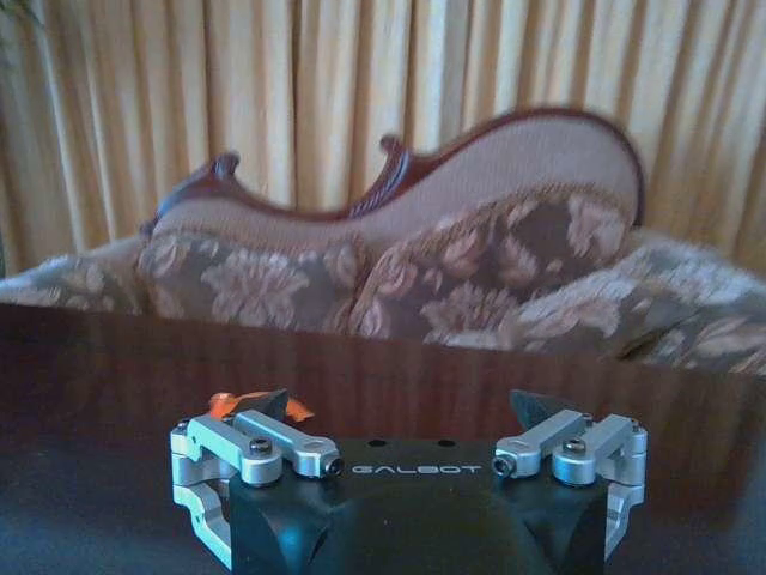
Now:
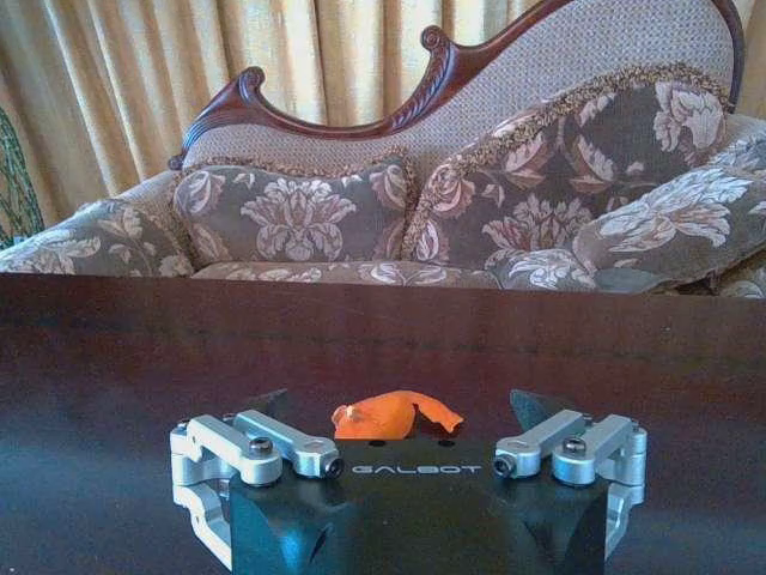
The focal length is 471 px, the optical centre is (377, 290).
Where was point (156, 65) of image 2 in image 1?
[143, 141]
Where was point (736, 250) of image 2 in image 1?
[623, 341]
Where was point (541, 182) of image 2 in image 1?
[474, 273]
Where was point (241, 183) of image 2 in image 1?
[204, 252]
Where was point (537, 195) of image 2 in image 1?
[471, 284]
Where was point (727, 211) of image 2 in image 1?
[616, 307]
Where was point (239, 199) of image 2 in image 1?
[201, 266]
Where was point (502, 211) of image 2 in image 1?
[439, 295]
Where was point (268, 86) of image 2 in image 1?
[244, 170]
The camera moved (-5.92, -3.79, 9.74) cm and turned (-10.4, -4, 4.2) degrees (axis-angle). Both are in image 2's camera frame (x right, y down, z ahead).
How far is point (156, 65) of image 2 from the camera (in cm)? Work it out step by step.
Same point in image 1: (143, 141)
Lens distortion: small
Without the rotation = (143, 141) rotated by (10.4, 4, -4.2) degrees = (154, 65)
Disparity in x = 154 - 156 = -2 px, too small to triangulate
Depth: about 199.2 cm
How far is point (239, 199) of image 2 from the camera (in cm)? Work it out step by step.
Same point in image 1: (201, 266)
Lens distortion: small
Without the rotation = (201, 266) rotated by (10.4, 4, -4.2) degrees = (230, 192)
Disparity in x = 230 - 239 = -9 px, too small to triangulate
Depth: about 131.1 cm
